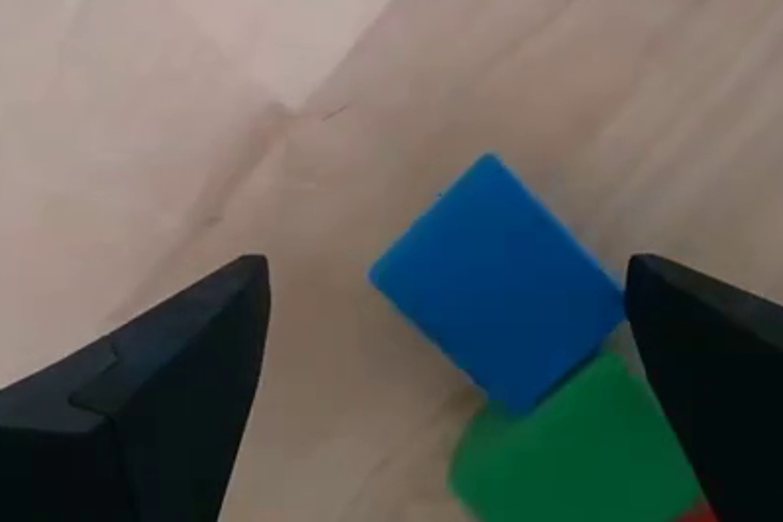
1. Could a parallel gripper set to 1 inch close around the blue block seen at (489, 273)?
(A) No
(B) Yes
(A)
